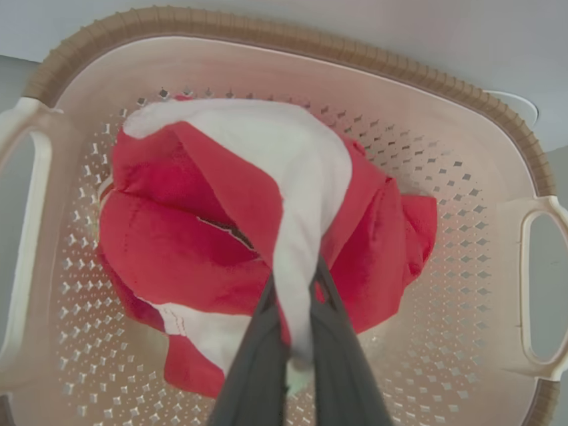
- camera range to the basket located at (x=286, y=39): 19.8 centimeters
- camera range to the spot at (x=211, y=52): 20.1 centimeters
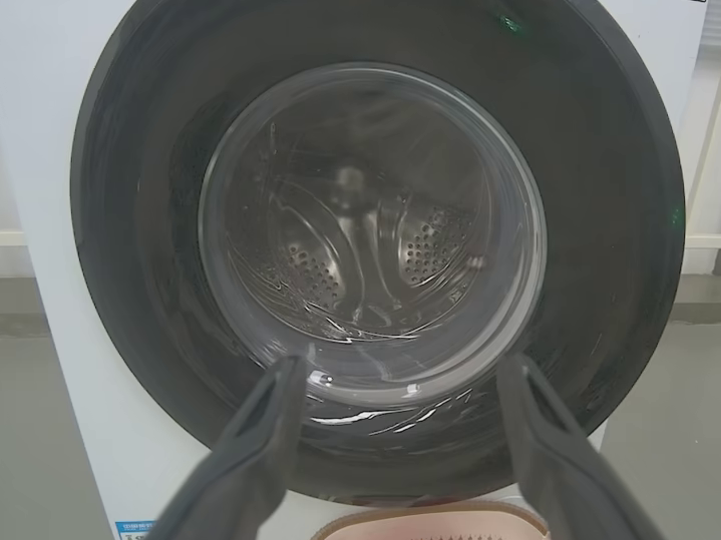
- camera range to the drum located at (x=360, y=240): 52.3 centimeters
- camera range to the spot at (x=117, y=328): 46.8 centimeters
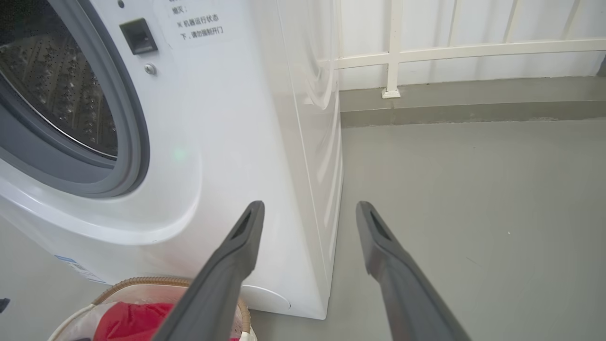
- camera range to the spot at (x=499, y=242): 51.4 centimeters
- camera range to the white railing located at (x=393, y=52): 93.1 centimeters
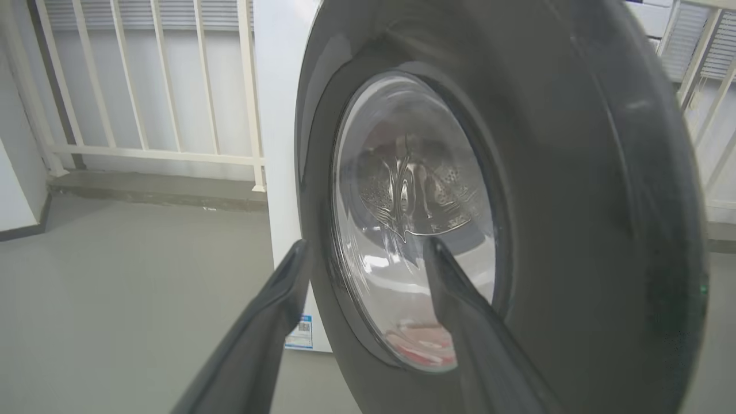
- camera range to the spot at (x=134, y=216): 136.6 centimeters
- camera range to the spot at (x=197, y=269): 100.8 centimeters
